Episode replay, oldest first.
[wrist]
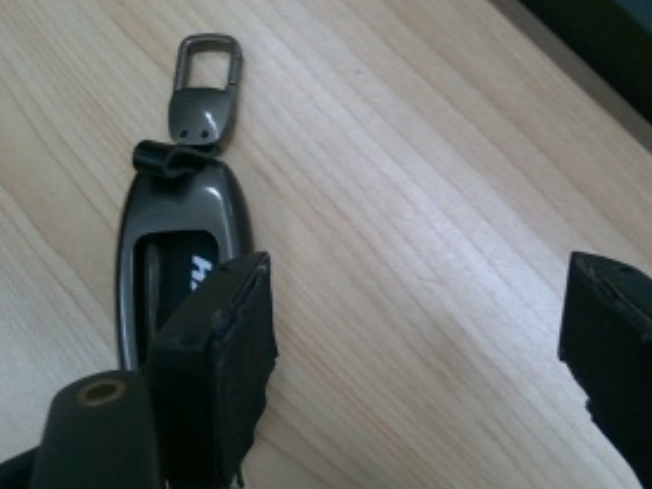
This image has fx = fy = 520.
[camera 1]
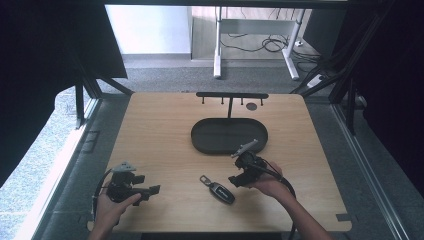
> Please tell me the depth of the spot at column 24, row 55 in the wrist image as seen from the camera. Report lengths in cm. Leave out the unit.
19.3
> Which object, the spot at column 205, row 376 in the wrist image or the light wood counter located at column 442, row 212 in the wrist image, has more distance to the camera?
light wood counter located at column 442, row 212 in the wrist image
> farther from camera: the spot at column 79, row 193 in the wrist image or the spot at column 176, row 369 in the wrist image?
spot at column 79, row 193 in the wrist image
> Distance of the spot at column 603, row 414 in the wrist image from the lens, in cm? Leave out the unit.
7.8
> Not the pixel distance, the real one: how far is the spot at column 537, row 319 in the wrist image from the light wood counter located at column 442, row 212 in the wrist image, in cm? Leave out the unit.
4.5
